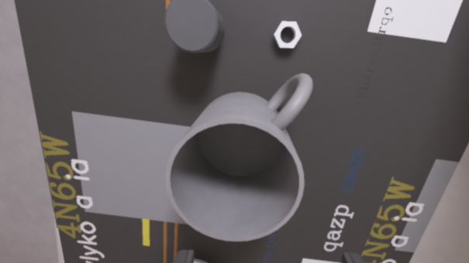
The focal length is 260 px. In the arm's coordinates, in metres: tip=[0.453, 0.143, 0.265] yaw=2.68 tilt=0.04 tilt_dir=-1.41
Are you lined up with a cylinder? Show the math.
Cylinder: at (194, 23)
Where the gripper would land: (257, 131)
Offset right in the image ~ -0.046 m
Offset up in the image ~ 0.089 m
Image right, in the arm's axes = (cos(yaw), sin(yaw)) = (cos(2.68), sin(2.68)) = (-0.895, 0.445)
Image up, in the arm's axes = (-sin(yaw), cos(yaw)) = (-0.445, -0.895)
Move = offset right * image right + offset up * image up = -0.046 * (-0.895, 0.445) + 0.089 * (-0.445, -0.895) = (0.002, -0.100) m
Target = tip + move = (0.453, 0.143) + (0.002, -0.100) = (0.455, 0.043) m
Length of the move = sqrt(0.002**2 + (-0.100)**2) = 0.100 m
Lined up (within 0.02 m)? 0.100 >= 0.02, so no
